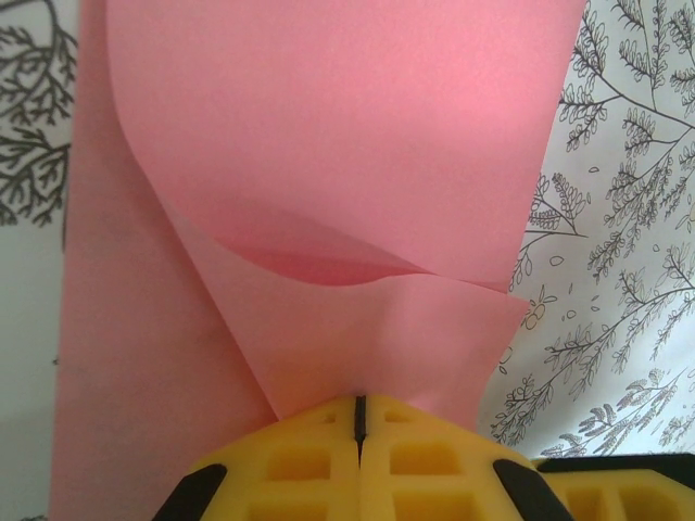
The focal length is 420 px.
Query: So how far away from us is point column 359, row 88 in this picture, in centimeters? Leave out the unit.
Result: 7.6
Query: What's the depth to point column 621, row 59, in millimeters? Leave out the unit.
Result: 111
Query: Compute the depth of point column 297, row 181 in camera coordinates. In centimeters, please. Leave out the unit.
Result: 7.5
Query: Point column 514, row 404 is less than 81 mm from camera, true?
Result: No.
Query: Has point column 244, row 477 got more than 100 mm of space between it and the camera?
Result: No.
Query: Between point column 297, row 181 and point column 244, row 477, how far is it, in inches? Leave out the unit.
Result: 1.9
